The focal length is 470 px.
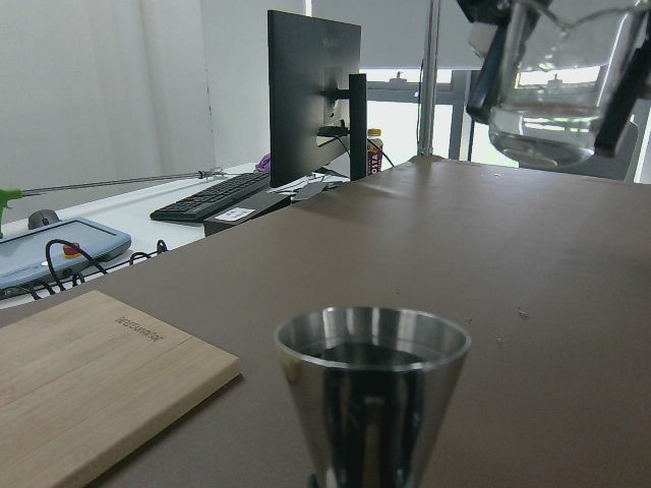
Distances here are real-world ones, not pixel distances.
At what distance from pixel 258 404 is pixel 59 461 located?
0.148 meters

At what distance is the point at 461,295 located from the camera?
577 mm

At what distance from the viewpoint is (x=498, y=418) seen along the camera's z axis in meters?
0.380

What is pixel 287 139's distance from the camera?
0.931 metres

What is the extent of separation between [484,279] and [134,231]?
798 millimetres

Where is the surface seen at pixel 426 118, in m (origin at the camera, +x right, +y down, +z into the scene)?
(0.272, -0.347, 1.281)

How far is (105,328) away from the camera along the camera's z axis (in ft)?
1.573

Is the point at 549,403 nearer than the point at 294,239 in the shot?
Yes

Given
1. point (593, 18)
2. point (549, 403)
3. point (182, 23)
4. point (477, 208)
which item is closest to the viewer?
point (593, 18)

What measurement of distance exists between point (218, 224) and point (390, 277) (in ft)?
1.474

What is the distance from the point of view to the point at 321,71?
1032 millimetres

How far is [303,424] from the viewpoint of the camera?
25.6cm

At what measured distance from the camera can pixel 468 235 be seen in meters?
0.767

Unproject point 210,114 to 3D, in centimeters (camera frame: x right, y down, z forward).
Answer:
(-55.6, -63.5, 226.7)

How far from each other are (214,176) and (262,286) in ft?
3.356

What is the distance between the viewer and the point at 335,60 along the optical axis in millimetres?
1094

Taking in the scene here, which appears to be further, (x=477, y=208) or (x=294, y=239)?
(x=477, y=208)

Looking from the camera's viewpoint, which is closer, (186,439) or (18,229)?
(186,439)

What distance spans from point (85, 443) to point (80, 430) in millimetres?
16

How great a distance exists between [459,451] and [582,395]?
0.135 meters

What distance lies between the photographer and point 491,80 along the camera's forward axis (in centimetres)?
20.0

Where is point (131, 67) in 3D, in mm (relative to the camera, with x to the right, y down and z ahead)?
(-964, -889, 2342)

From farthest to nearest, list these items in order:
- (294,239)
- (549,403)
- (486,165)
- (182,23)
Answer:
(182,23) → (486,165) → (294,239) → (549,403)
